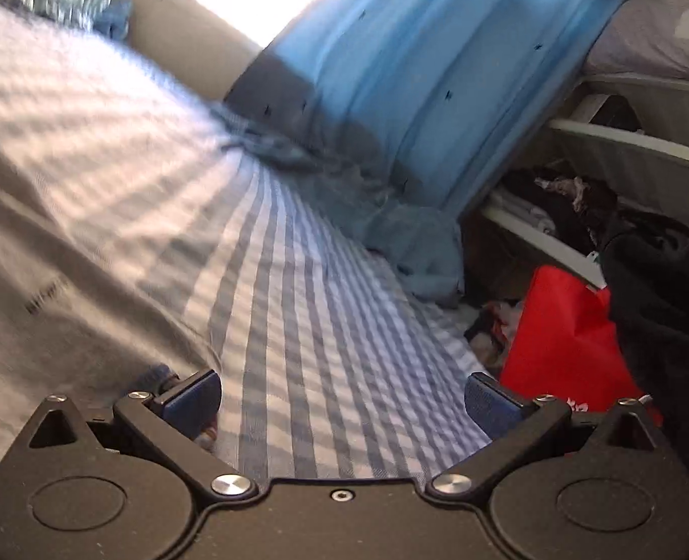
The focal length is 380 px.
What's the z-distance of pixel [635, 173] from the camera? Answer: Approximately 1.011 m
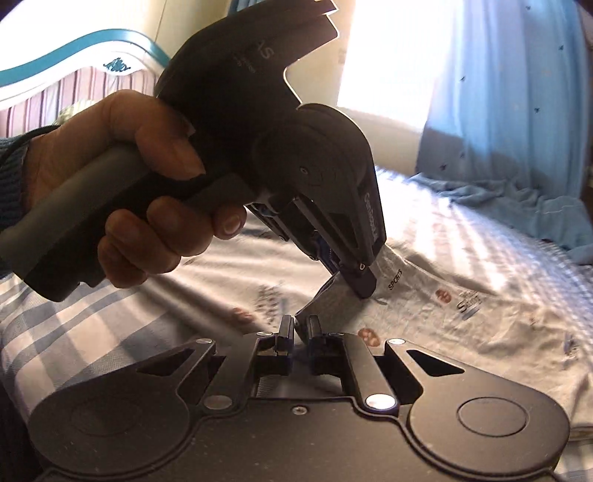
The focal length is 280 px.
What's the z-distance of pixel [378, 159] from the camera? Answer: Approximately 1.353 m
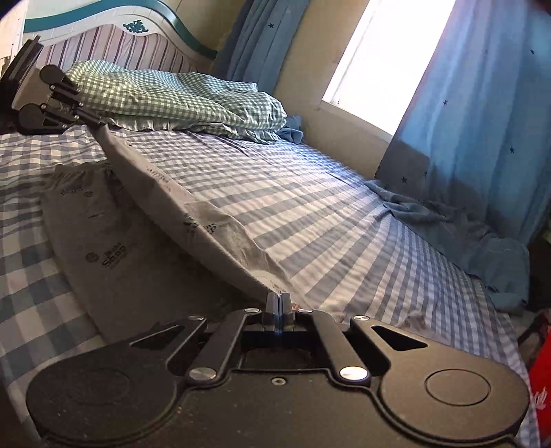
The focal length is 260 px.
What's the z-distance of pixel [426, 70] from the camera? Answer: Approximately 0.965 m
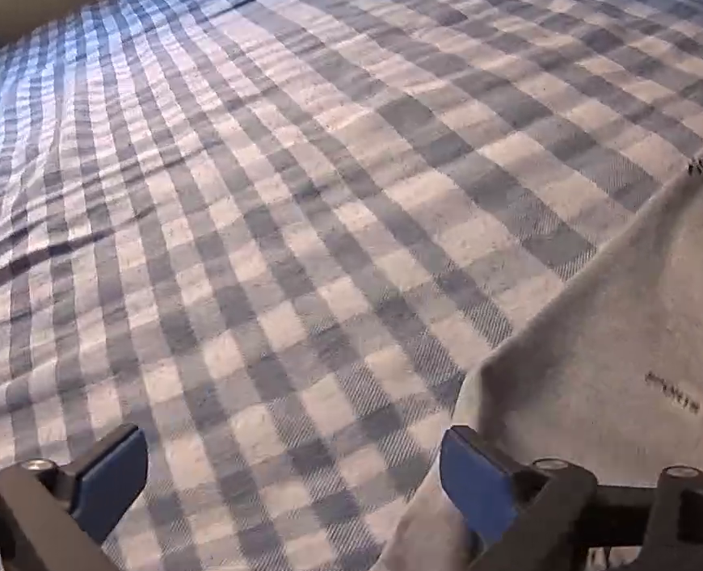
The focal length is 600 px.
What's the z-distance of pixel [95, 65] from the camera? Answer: Approximately 0.587 m
